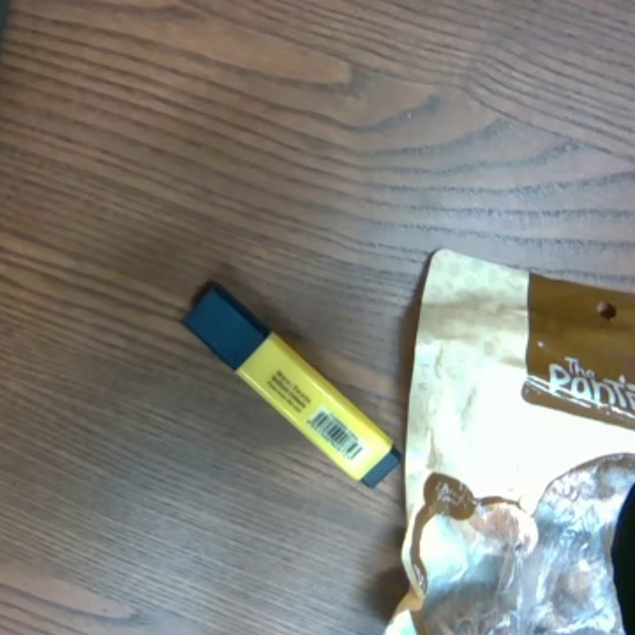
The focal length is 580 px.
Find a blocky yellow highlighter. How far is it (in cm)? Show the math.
Position in the image: (224, 325)
Edges: (198, 300), (387, 473)
Size in the image = sqrt((387 - 198)^2 + (473 - 300)^2) = 256 px
Actual size ≈ 11.4 cm
Depth = focal length * actual size / size in the image = 580 * 11.4 / 256 = 25.8 cm
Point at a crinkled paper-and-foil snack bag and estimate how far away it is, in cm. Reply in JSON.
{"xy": [593, 388], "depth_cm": 22.5}
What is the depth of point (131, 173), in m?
0.262
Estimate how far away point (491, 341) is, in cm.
23.3
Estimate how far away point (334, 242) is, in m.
0.259
